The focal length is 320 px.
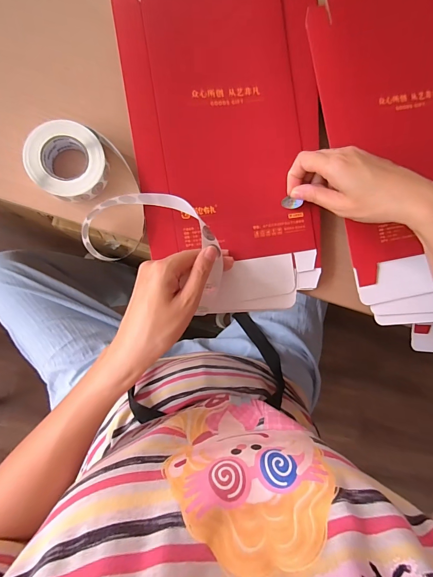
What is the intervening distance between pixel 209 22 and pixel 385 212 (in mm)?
278

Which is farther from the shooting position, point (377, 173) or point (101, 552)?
point (377, 173)

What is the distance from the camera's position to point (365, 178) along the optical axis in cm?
27.7

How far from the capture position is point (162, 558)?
0.626 ft

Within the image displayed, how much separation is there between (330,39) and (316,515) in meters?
0.46

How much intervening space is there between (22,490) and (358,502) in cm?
26.9

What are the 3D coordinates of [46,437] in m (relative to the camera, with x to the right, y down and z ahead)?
(-0.148, 0.130, 0.285)

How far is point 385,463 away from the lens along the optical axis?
110.5 centimetres

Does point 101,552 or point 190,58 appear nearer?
point 101,552

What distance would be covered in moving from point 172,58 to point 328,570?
17.59 inches

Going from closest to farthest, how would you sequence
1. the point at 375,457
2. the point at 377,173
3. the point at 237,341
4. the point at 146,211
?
1. the point at 377,173
2. the point at 146,211
3. the point at 237,341
4. the point at 375,457

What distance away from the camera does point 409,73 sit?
0.36 metres

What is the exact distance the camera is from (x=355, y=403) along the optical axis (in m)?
1.18

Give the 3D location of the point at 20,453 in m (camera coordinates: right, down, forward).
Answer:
(-0.173, 0.146, 0.290)

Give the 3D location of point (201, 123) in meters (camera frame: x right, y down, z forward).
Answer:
(-0.016, -0.179, 0.346)

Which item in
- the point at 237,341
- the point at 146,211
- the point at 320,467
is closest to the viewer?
the point at 320,467

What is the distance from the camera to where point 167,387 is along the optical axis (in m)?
0.43

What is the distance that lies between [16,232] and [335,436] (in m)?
1.29

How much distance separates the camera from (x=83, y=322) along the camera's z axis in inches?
22.47

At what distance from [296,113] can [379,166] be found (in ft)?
0.43

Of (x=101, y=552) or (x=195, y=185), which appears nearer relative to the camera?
(x=101, y=552)

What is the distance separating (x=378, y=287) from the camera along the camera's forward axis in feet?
1.18

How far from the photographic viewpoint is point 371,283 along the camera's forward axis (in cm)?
35.9
